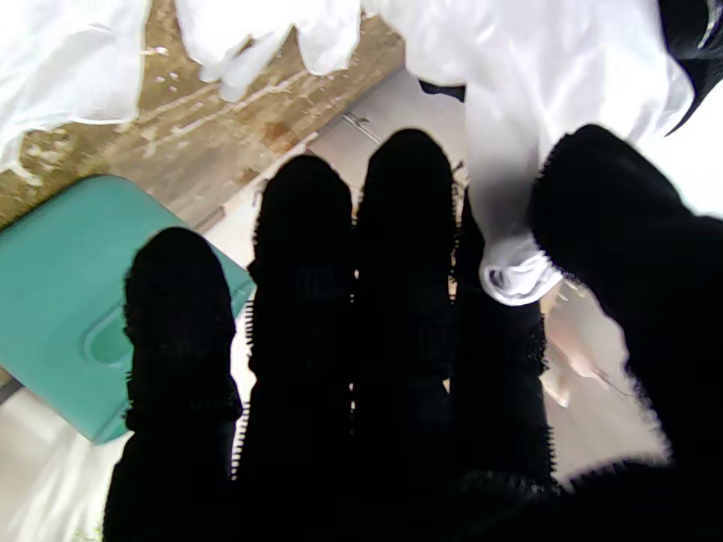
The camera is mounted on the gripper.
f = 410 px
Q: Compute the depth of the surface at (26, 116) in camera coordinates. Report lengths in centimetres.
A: approximately 23.1 cm
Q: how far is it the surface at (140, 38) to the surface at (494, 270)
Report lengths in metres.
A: approximately 0.272 m
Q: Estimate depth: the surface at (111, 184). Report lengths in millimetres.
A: approximately 330 mm
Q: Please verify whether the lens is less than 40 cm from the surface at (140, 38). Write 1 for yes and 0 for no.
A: 1
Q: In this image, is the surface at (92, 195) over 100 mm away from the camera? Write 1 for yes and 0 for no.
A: 1
